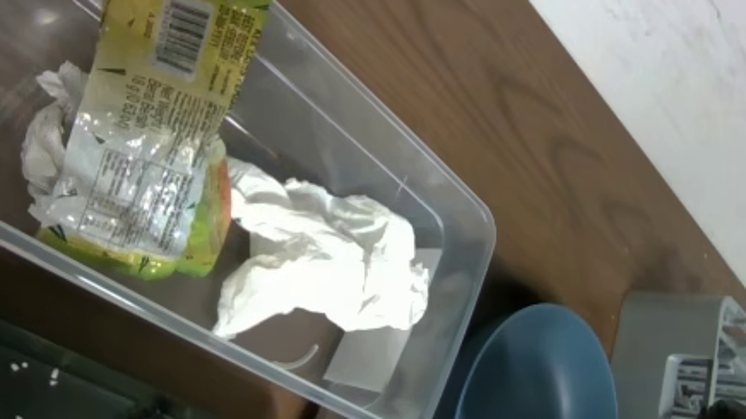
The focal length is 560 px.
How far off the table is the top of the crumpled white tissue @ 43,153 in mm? about 64 mm
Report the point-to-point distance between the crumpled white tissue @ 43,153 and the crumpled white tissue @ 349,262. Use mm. about 141 mm
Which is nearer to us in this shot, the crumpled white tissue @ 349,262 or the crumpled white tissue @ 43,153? the crumpled white tissue @ 43,153
